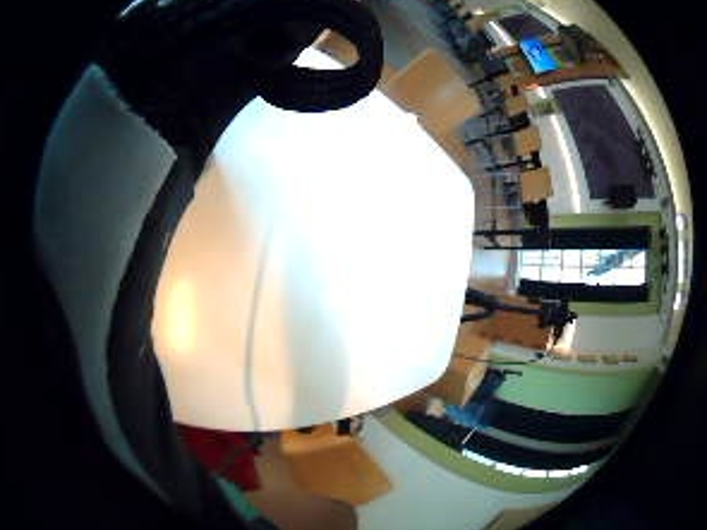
Depth reading at the spot at 434,281? -> about 46.8 cm
Depth reading at the spot at 322,207? -> about 28.1 cm
Depth reading at the spot at 444,128? -> about 69.0 cm
Depth reading at the spot at 509,336? -> about 243.7 cm
Depth reading at the spot at 456,185? -> about 51.7 cm
